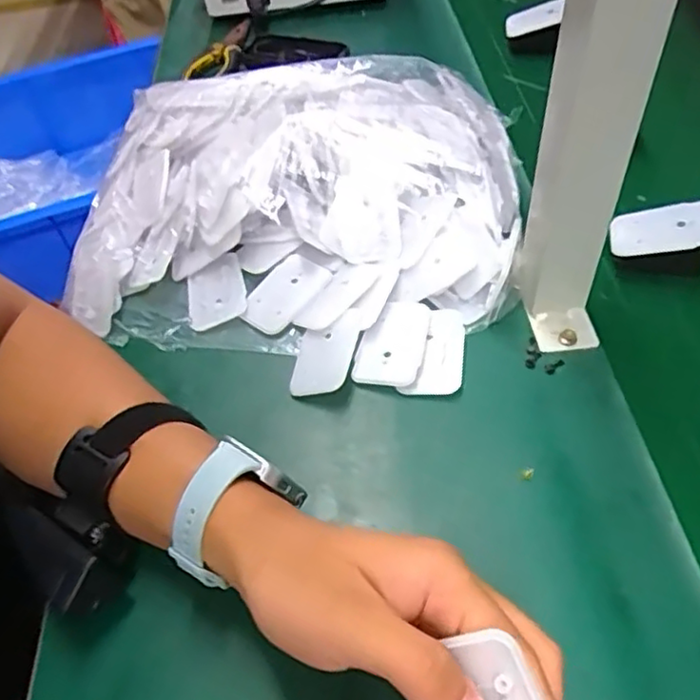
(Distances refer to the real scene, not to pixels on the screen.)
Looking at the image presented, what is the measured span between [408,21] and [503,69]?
0.13 m

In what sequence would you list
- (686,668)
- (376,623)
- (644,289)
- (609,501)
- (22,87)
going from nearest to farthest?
(376,623) → (686,668) → (609,501) → (644,289) → (22,87)

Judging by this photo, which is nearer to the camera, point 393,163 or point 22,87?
point 393,163

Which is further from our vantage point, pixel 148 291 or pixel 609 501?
pixel 148 291

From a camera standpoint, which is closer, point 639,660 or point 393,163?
point 639,660

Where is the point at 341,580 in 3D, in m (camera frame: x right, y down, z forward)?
(-0.003, 0.085, 0.237)

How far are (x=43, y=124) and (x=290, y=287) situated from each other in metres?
0.79

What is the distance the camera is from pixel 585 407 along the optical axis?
1.295 feet

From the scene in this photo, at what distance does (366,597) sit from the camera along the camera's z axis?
233 mm

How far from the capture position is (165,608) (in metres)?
0.34

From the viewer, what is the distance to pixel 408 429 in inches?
15.78

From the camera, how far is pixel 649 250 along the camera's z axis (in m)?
0.45

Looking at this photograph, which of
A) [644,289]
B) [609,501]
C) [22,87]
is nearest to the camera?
[609,501]

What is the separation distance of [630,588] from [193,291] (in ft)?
1.14

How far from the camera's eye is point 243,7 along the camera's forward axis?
0.77 metres

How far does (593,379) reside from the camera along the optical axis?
1.337 ft

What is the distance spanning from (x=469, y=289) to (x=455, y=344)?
0.151 ft

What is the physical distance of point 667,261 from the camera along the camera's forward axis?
0.45m

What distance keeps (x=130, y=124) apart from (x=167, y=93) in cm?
4.6

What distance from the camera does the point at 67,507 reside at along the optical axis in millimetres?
342

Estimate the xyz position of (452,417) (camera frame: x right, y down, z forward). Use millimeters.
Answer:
(64, 42, 401)

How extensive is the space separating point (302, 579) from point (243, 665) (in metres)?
0.11

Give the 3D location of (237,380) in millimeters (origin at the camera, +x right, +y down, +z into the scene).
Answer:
(-77, 21, 440)
